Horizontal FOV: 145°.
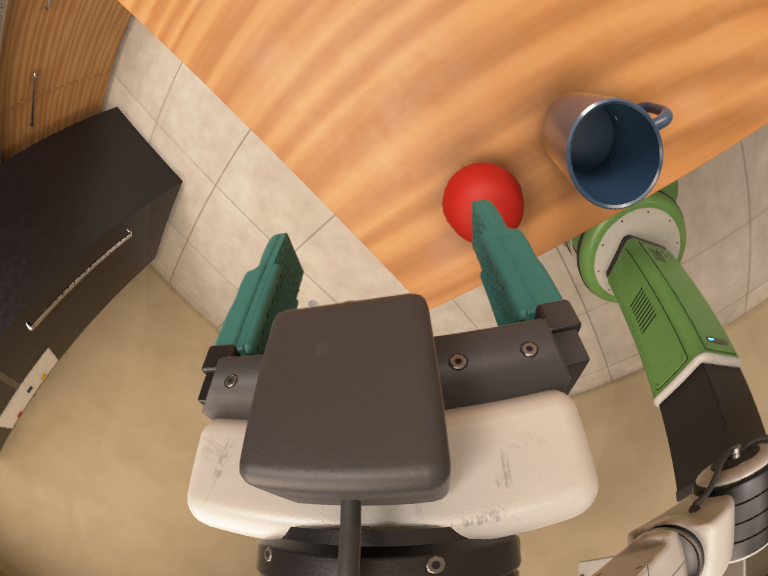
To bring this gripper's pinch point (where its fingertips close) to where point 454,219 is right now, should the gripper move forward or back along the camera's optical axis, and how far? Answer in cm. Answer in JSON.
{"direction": "forward", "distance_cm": 12.0}

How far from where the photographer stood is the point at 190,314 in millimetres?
2246

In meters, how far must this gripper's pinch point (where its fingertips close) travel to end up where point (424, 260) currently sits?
0.234

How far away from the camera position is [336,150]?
31.6cm

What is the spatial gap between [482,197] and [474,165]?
3.8 cm

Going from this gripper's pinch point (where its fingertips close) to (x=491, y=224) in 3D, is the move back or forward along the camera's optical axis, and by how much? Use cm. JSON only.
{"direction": "back", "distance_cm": 3.2}

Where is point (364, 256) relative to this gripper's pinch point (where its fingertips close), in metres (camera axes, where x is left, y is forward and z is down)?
(0.098, 1.378, -0.134)

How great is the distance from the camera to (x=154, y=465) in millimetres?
1487

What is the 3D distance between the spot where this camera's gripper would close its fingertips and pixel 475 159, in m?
0.195

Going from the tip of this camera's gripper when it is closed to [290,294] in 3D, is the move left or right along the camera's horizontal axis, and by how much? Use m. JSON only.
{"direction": "left", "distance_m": 0.045}

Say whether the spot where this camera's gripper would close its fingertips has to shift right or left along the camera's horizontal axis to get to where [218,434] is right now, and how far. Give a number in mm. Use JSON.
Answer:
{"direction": "left", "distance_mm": 40}

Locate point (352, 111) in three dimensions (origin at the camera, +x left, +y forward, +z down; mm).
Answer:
(33, 284, -187)

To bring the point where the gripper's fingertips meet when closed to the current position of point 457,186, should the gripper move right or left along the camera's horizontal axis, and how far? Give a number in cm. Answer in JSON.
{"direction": "right", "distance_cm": 6.9}

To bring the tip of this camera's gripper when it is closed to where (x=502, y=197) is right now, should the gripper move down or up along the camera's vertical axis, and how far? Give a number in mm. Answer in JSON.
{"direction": "up", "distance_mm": 54}

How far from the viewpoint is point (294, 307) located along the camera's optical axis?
5.63 inches

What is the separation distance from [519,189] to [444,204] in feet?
0.249

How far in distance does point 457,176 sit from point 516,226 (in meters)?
0.074

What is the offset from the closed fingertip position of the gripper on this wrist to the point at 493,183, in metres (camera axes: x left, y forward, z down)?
(-0.098, 0.091, -0.066)

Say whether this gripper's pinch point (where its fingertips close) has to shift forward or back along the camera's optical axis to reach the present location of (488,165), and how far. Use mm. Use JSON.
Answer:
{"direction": "forward", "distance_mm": 102}

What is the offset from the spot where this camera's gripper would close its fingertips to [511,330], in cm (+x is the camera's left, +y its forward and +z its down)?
(-3.3, -8.5, 3.7)
